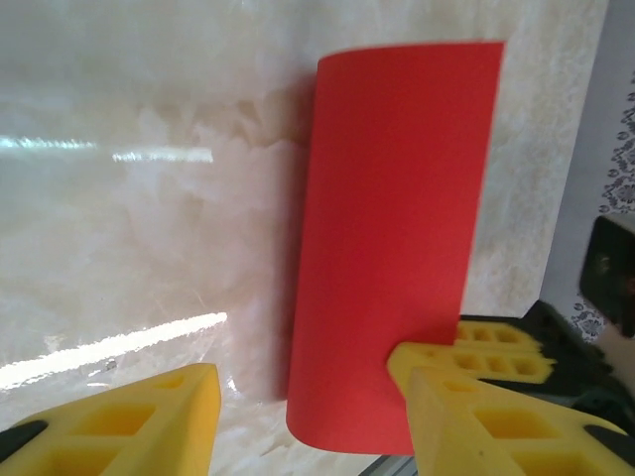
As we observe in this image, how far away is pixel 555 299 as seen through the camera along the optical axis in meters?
0.72

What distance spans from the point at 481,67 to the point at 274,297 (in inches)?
5.62

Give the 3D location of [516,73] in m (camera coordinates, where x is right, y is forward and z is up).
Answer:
(0.198, 0.374, 0.162)

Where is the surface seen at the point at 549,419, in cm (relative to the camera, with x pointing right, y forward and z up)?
(4.0, 6.5, -3.0)

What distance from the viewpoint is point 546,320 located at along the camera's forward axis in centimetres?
18.5

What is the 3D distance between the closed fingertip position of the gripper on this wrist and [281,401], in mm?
156

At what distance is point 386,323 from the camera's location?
0.17 metres

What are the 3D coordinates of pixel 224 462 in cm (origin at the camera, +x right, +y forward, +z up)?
(-4.8, 21.3, -12.2)

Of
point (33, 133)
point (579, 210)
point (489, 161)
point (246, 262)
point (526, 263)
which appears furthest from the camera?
point (579, 210)

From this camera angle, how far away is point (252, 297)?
7.87 inches

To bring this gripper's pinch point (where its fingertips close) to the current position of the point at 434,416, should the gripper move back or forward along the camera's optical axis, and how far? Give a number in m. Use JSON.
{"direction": "back", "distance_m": 0.018}

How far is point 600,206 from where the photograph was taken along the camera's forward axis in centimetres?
65.5

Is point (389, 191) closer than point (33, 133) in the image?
No

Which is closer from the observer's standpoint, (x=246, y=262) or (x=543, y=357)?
(x=543, y=357)

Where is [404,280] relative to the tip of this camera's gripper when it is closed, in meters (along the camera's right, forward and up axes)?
(0.038, 0.067, 0.018)

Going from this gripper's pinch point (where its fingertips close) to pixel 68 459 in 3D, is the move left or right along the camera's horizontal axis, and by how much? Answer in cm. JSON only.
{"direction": "left", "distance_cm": 3.8}

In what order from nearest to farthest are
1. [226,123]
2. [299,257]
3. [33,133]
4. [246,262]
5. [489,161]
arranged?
[33,133]
[226,123]
[246,262]
[299,257]
[489,161]

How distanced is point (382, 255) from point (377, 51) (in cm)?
7.9

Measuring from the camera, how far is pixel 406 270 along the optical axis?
16.0 centimetres

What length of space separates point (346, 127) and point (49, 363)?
0.14m

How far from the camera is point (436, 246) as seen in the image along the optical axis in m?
0.16

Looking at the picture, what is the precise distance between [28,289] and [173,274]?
51 mm

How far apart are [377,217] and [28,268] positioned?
126mm

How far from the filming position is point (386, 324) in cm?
16.7

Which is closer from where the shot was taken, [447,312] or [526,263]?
[447,312]

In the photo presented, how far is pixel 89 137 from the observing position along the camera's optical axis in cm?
13.2

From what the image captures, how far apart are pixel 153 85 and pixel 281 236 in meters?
0.09
